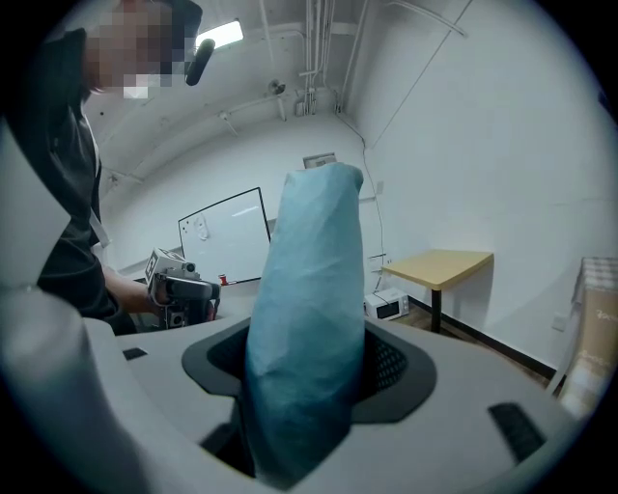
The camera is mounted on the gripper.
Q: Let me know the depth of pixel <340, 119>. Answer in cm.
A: 182.8 cm
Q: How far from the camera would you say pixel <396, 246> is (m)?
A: 1.818 m
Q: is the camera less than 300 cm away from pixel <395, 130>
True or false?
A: true
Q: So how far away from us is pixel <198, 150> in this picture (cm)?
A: 184.5 cm
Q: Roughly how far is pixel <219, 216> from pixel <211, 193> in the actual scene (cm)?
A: 78.7 cm
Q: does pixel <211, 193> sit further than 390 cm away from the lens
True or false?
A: false
